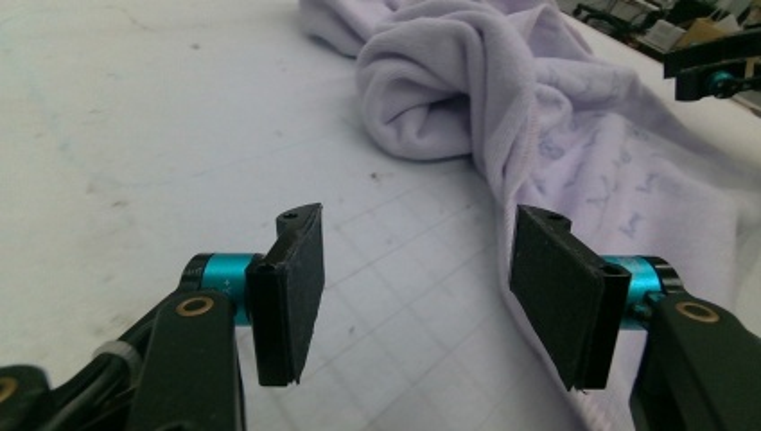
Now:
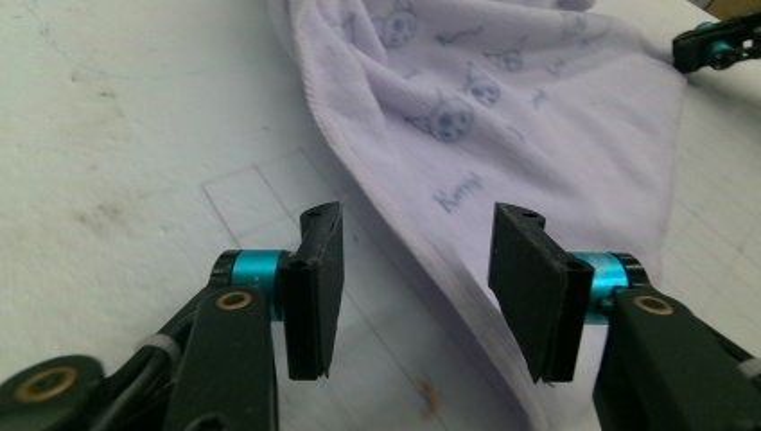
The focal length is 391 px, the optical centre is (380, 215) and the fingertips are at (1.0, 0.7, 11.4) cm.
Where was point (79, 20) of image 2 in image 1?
[95, 133]
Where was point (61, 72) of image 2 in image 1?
[77, 186]
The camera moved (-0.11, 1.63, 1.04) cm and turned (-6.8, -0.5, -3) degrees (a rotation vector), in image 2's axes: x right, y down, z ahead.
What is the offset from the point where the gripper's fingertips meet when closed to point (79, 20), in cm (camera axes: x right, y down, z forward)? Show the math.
In image 1: (95, 133)
Lens distortion: small
Without the rotation = (95, 133) rotated by (6.8, 0.5, 3) degrees = (96, 68)
Parallax in y = 68 − 20 = 48 px
Pixels from centre = 68 − 215 = -147 px
Depth = (focal length × move down − pixels from centre × move ahead) / parallax = (391 × 1.63 − (-147) × 1.04) / 48 = (637.33 − (-152.88)) / 48 = 790.21 / 48 = 16.5 cm
Right of the camera = (x − centre x) × depth / focal length = (79 − 380) × 16.5 / 391 = -12.7 cm
Down from the camera = (y − centre y) × depth / focal length = (20 − 215) × 16.5 / 391 = -8.2 cm
From the fingertips = (right, down, depth) − fingertips = (-12.7, -8.2, 16.5) − (1.0, 0.7, 11.4) = (-13.7, -8.9, 5.1) cm
Is that point where the fingertips would close? no
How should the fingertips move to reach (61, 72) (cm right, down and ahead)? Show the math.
In image 1: (77, 186)
Lens distortion: small
Without the rotation = (77, 186) rotated by (6.8, 0.5, 3) degrees = (80, 123)
Parallax in y = 123 − 72 = 51 px
Pixels from centre = 123 − 215 = -92 px
Depth = (focal length × move down − pixels from centre × move ahead) / parallax = (391 × 1.63 − (-92) × 1.04) / 51 = (637.33 − (-95.68)) / 51 = 733.01 / 51 = 14.4 cm
Right of the camera ≈ -11.9 cm
Down from the camera ≈ -5.3 cm
From the fingertips = (right, down, depth) − fingertips = (-11.9, -5.3, 14.4) − (1.0, 0.7, 11.4) = (-12.9, -6.0, 3.0) cm
Is that point where the fingertips would close? no
